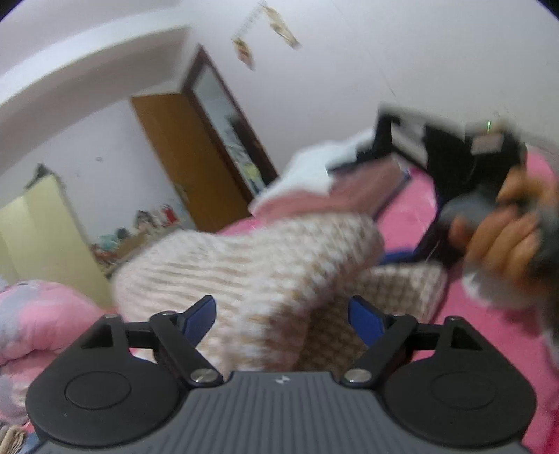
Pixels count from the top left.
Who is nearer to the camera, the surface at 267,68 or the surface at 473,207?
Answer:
The surface at 473,207
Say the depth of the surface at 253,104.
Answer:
1.84 meters
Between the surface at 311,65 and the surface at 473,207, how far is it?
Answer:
1.50 meters
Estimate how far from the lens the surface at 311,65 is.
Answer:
1.28 meters
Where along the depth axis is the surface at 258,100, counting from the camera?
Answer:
1.77 meters
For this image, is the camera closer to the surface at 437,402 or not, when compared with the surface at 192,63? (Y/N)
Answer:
Y
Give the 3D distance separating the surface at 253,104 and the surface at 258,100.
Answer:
0.08 meters
